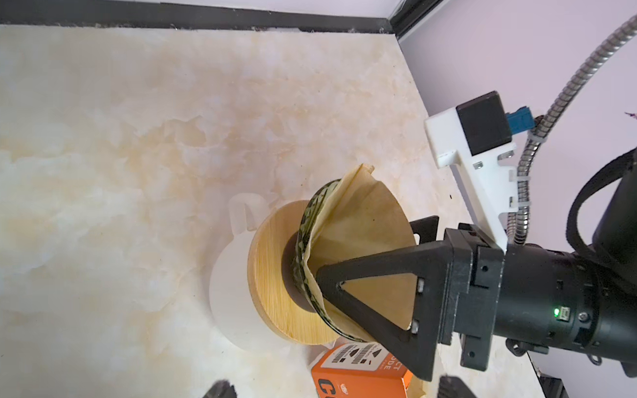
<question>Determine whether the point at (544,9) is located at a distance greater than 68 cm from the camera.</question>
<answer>no</answer>
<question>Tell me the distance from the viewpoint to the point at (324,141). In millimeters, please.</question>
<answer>Close to 421 mm.</answer>
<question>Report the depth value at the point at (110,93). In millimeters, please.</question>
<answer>The point at (110,93) sits about 290 mm away.</answer>
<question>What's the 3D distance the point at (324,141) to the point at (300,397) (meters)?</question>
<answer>Approximately 0.273 m.</answer>
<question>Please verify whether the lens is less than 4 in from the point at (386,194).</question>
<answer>no</answer>
